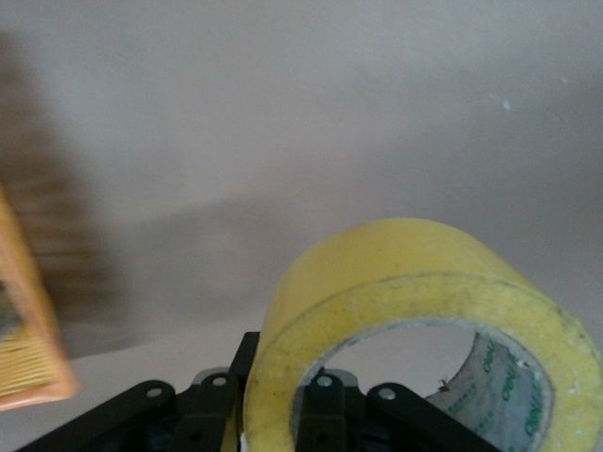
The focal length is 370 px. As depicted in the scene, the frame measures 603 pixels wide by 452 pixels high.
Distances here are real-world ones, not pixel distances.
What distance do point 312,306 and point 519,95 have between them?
328 millimetres

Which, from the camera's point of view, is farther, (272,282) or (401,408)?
(272,282)

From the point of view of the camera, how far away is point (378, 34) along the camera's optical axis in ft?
0.979

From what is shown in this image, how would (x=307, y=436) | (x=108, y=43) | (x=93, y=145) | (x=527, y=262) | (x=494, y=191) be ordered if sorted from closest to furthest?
(x=307, y=436) < (x=108, y=43) < (x=93, y=145) < (x=494, y=191) < (x=527, y=262)

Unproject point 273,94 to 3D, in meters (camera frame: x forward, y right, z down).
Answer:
(0.304, -0.024, -0.109)

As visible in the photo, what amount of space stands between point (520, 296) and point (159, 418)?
0.352 feet

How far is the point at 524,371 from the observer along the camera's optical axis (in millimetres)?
111

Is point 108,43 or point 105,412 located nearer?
point 105,412

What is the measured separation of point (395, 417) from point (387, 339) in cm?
31.3

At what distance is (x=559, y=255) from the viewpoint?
1.271ft

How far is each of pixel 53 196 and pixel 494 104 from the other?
1.281ft

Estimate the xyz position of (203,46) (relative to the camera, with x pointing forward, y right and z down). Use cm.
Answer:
(28.7, -7.7, -14.0)

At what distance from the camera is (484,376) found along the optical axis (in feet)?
0.462

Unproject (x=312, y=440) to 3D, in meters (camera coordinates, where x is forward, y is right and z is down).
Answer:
(0.084, 0.003, 0.050)

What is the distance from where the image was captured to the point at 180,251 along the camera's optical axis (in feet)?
1.108

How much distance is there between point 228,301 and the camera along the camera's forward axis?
36.0cm

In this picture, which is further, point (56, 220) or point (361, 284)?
point (56, 220)

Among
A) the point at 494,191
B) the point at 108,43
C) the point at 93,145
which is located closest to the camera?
the point at 108,43

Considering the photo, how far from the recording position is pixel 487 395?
0.448ft

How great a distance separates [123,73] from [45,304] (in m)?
0.203

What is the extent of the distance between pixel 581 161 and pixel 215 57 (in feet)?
1.166

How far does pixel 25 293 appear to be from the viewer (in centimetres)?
26.3

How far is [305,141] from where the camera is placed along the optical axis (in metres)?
0.320
